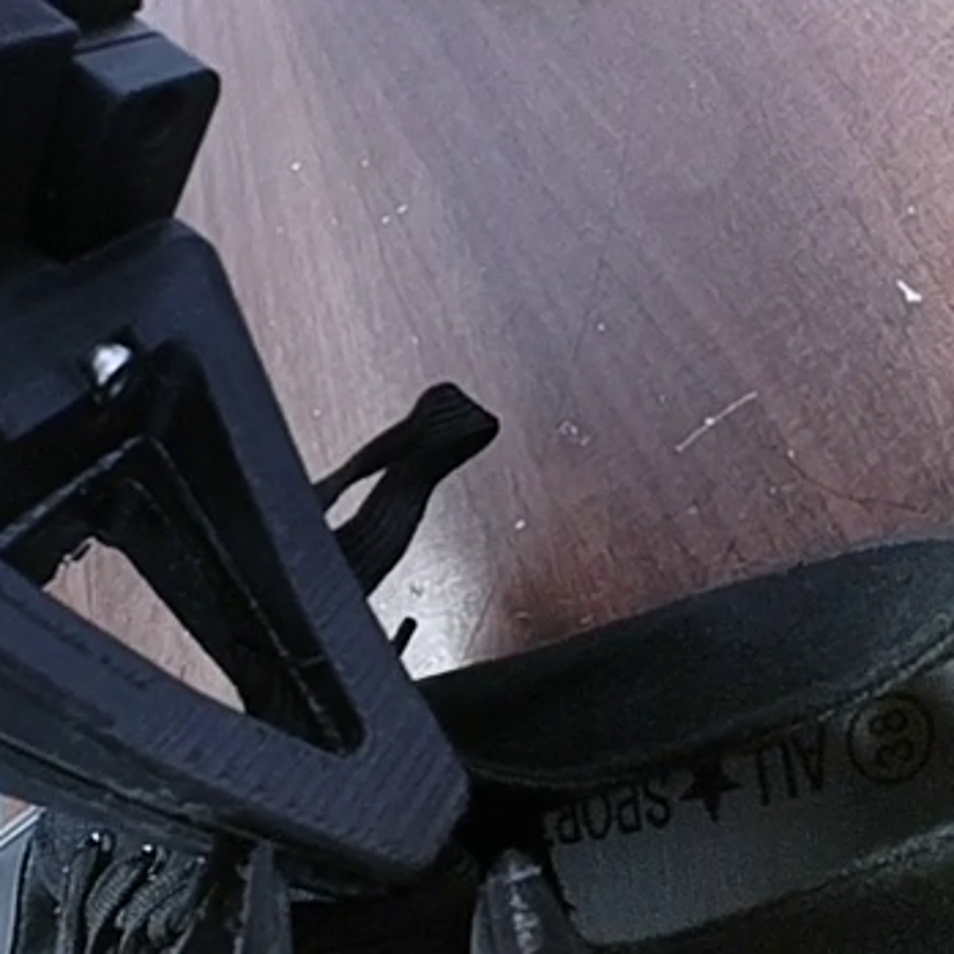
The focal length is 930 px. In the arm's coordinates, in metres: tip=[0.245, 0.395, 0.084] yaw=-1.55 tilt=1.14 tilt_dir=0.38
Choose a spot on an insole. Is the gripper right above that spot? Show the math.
Insole: at (673, 851)
Going straight down, the gripper lands at: (378, 892)
Offset right in the picture: about 0.016 m
Offset up in the picture: about 0.006 m
Picture right, in the arm's axes = (cos(yaw), sin(yaw)) = (cos(-1.55), sin(-1.55)) = (0.021, -1.000)
Picture up, in the arm's axes = (-sin(yaw), cos(yaw)) = (1.000, 0.021)
Move = offset right * picture right + offset up * picture up = 0.016 * (0.021, -1.000) + 0.006 * (1.000, 0.021) = (0.006, -0.016) m
New position = tip + move = (0.245, 0.395) + (0.006, -0.016) = (0.251, 0.379) m
Length of the move = sqrt(0.006^2 + (-0.016)^2) = 0.017 m
Lined up (within 0.02 m)? 0.017 < 0.02, so yes
